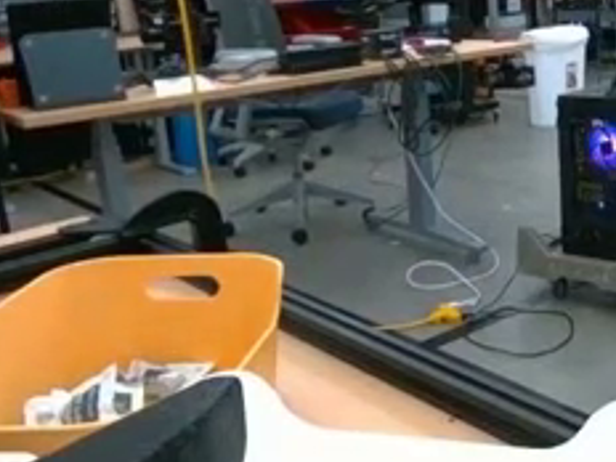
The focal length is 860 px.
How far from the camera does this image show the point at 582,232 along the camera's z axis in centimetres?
291.6

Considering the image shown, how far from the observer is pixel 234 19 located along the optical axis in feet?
10.380

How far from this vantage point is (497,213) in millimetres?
3617

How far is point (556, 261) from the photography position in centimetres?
292.0

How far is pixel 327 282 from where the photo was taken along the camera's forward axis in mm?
3242

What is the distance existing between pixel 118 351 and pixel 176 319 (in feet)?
0.130

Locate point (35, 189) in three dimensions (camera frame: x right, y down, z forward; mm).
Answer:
(-1155, -176, 4008)

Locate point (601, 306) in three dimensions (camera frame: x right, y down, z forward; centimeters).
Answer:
(95.4, 24.5, 267.4)

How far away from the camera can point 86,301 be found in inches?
20.78

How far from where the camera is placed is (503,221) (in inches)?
139.30

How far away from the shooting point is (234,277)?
1.687 ft

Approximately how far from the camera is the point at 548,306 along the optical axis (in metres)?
2.740

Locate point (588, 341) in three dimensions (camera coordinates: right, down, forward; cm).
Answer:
(84.0, 32.9, 247.0)
